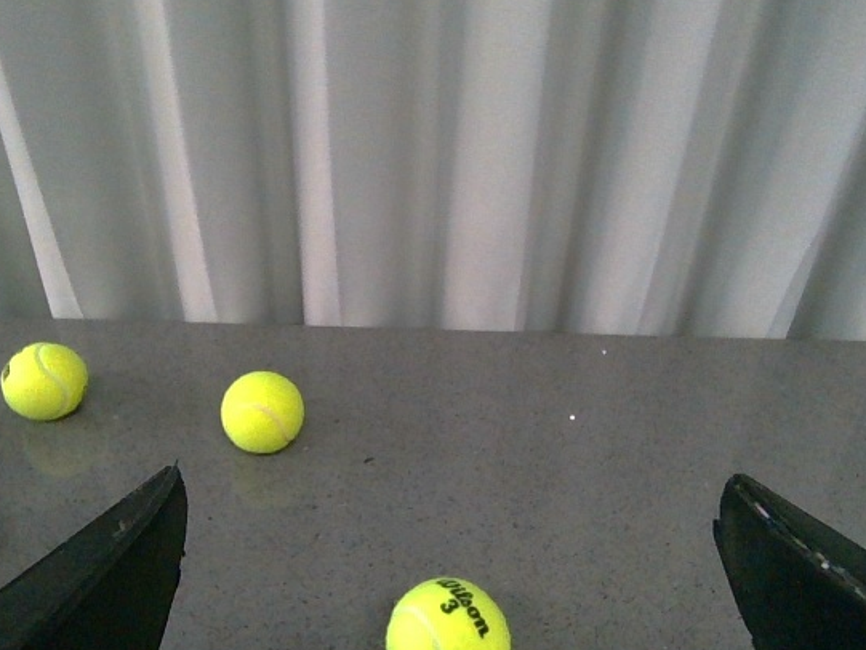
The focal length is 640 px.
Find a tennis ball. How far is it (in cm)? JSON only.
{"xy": [447, 634], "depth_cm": 31.9}
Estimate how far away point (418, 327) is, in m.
0.754
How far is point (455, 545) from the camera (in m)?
0.455
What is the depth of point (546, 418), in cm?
59.0
